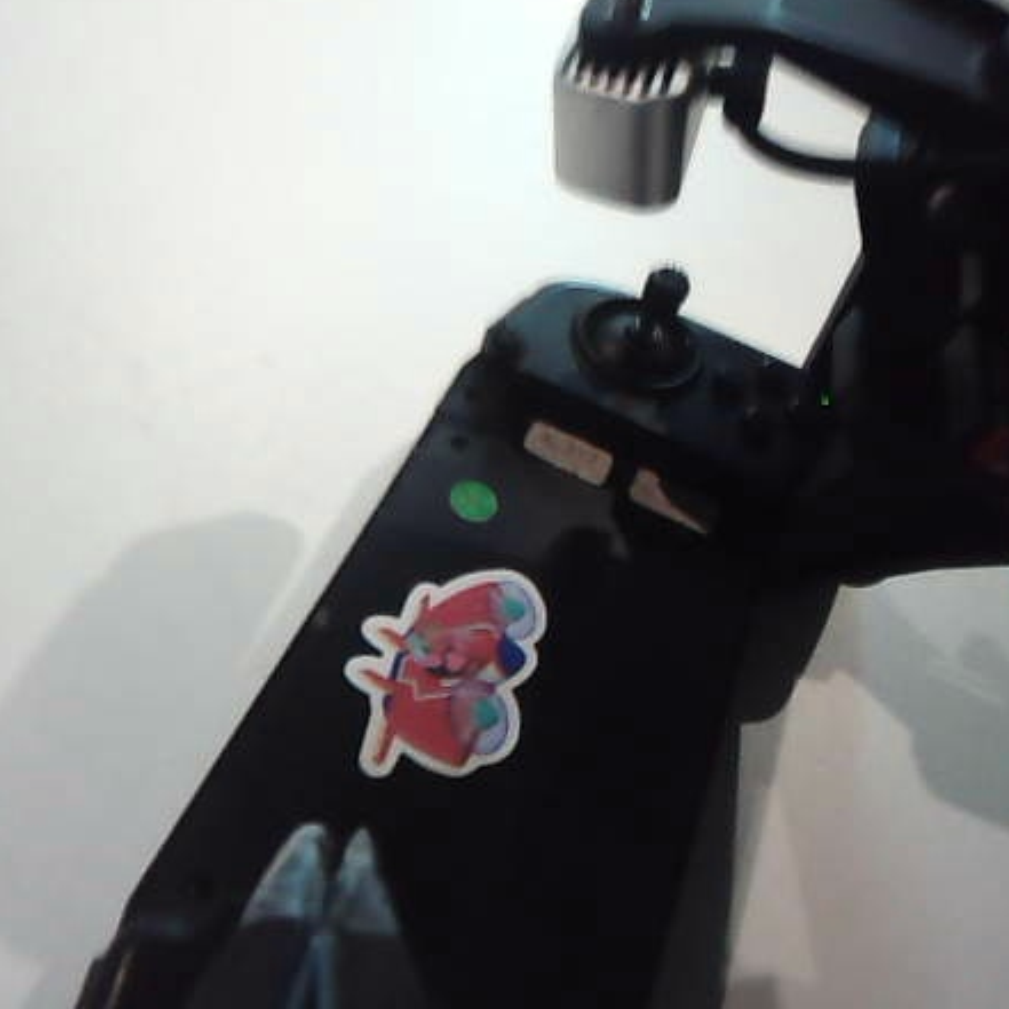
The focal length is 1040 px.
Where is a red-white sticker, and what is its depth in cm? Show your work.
Pixel: (449, 673)
Endpoints: (346, 673), (531, 673)
Apparent span = 531 - 346 = 185 px
Actual span ≈ 3.5 cm
Distance = focal length * actual span / apparent span = 1040 * 3.5 / 185 = 19.7 cm
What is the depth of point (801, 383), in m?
0.243
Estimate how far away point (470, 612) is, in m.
0.200
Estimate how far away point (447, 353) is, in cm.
28.0
